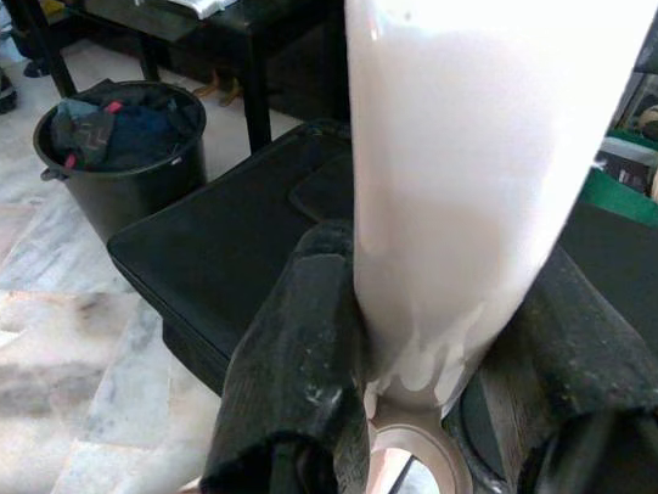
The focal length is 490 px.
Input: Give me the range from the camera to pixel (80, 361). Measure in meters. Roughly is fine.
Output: The camera sees pixel (80, 361) at a depth of 0.90 meters.
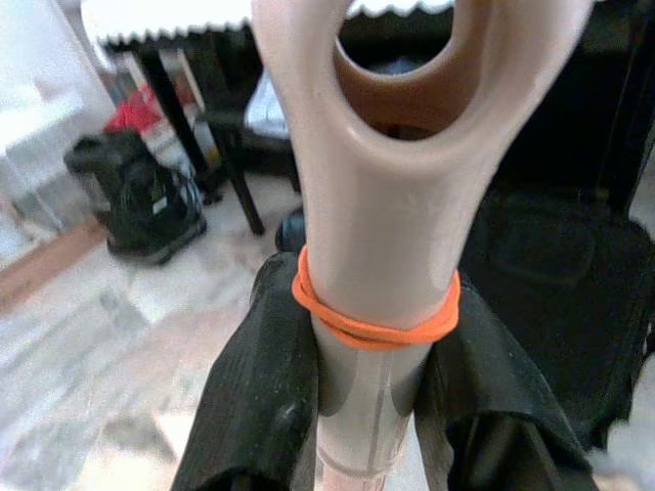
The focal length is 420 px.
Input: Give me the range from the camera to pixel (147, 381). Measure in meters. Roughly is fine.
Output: The camera sees pixel (147, 381) at a depth of 1.06 meters.
